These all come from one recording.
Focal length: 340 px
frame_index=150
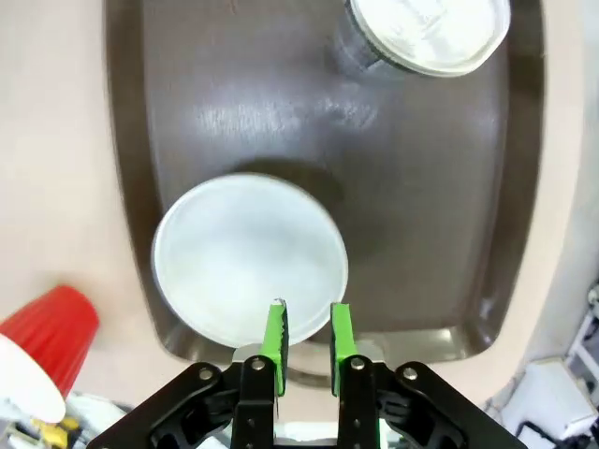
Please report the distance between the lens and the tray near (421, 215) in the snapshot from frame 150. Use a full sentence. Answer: The camera is separated from the tray near (421, 215) in the snapshot from frame 150 by 236 millimeters.
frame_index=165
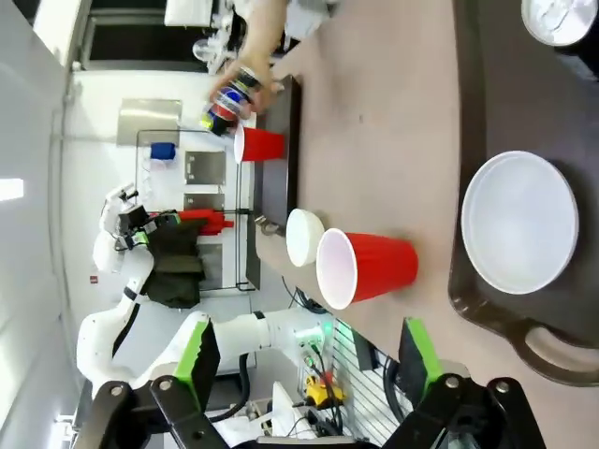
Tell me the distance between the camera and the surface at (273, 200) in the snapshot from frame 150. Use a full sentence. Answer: The surface at (273, 200) in the snapshot from frame 150 lies at roughly 187 millimeters from the camera.
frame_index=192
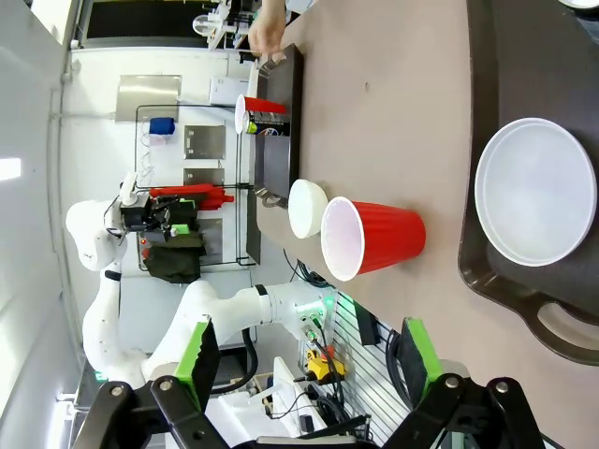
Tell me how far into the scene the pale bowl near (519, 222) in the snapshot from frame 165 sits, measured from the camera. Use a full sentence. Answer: Looking through the camera, the pale bowl near (519, 222) in the snapshot from frame 165 is about 274 millimeters away.
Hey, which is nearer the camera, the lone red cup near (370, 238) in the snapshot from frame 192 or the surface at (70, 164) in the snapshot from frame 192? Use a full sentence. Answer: Comparing the lone red cup near (370, 238) in the snapshot from frame 192 with the surface at (70, 164) in the snapshot from frame 192, the nearer to the camera is the lone red cup near (370, 238) in the snapshot from frame 192.
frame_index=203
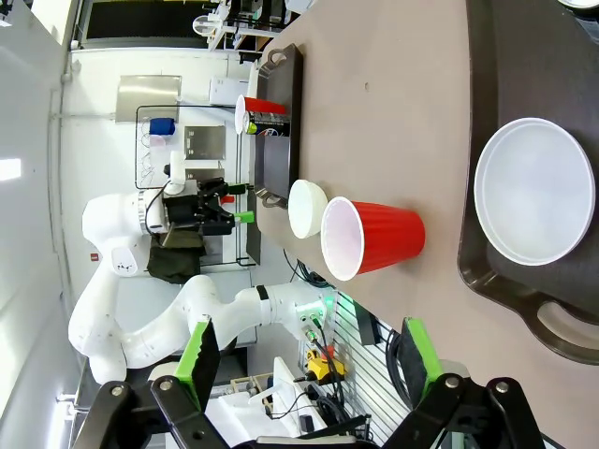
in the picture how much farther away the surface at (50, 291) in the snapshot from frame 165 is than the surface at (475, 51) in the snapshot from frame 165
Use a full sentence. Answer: Depth-wise, the surface at (50, 291) in the snapshot from frame 165 exceeds the surface at (475, 51) in the snapshot from frame 165 by 2477 millimeters.
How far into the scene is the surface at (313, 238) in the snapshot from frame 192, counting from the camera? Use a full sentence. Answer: The camera depth at the surface at (313, 238) in the snapshot from frame 192 is 712 millimeters.
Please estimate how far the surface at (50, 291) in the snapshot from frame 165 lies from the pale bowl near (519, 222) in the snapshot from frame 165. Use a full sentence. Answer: The real-world distance between the surface at (50, 291) in the snapshot from frame 165 and the pale bowl near (519, 222) in the snapshot from frame 165 is approximately 3782 millimeters.
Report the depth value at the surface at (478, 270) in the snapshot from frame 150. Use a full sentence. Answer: The estimated depth of the surface at (478, 270) in the snapshot from frame 150 from the camera is 253 millimeters.
